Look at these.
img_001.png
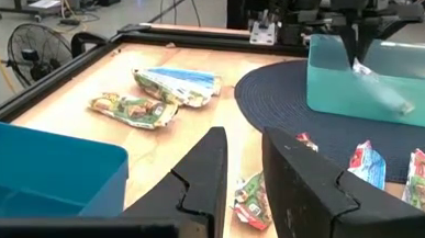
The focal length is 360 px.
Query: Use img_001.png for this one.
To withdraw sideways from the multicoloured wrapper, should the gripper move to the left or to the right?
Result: Right
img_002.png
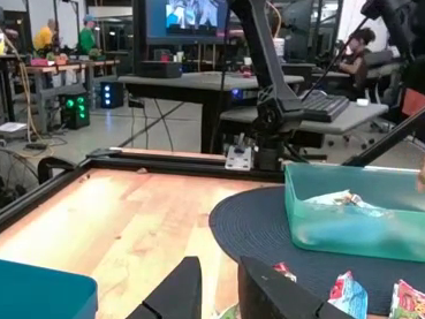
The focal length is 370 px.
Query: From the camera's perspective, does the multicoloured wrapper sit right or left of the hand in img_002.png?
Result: Right
